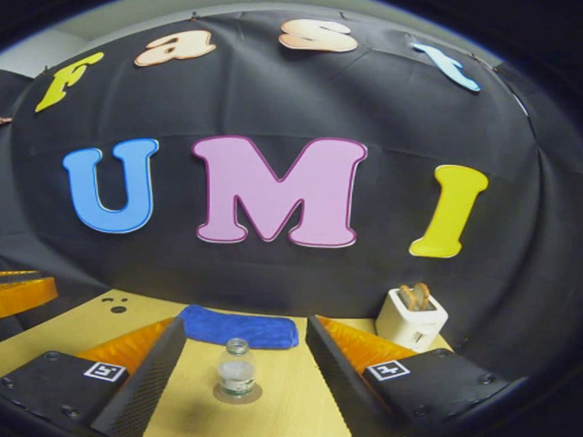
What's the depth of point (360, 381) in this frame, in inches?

Approximately 2.9 in

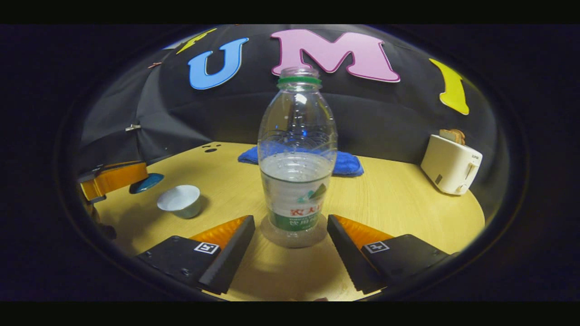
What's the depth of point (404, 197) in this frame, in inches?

Approximately 10.5 in

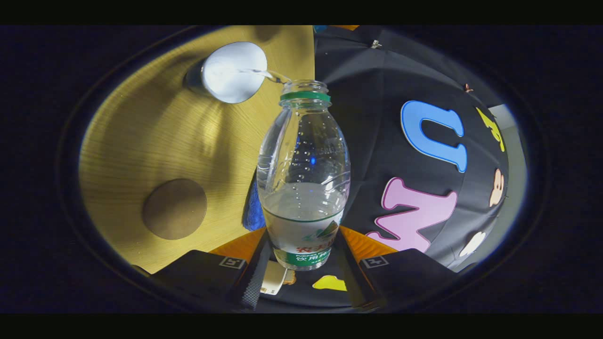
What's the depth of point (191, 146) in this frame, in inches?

Approximately 4.8 in

